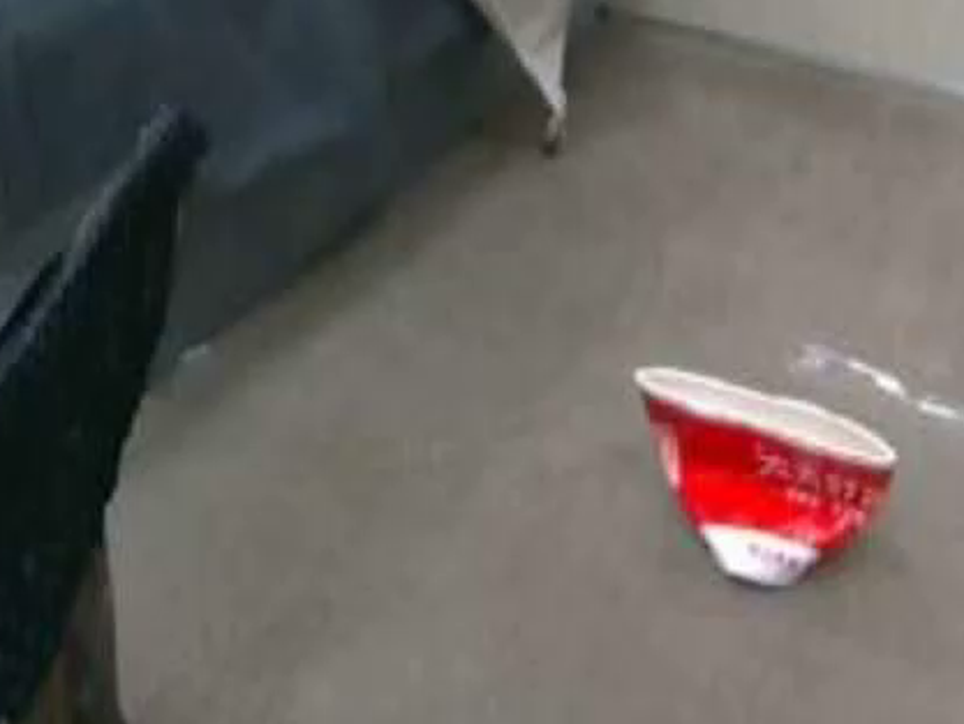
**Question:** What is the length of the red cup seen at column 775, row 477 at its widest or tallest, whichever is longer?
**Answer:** about 13.0 centimetres

